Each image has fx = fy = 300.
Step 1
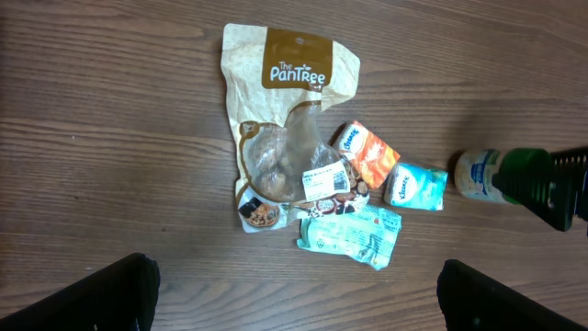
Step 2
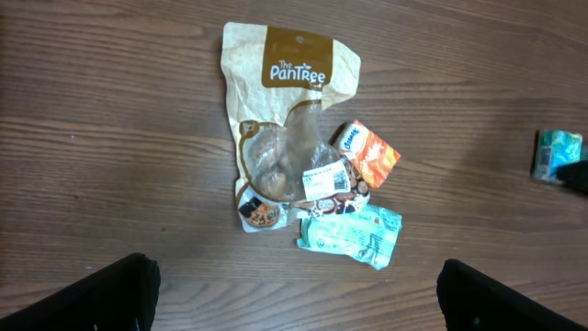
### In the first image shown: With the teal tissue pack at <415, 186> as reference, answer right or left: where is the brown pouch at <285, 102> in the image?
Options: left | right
left

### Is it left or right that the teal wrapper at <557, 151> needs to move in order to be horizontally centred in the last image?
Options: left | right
left

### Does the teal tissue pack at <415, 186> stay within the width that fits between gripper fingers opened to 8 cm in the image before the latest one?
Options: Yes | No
Yes

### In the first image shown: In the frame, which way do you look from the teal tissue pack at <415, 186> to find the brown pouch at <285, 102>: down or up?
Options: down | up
up

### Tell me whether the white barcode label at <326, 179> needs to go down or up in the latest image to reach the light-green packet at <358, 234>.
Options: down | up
down

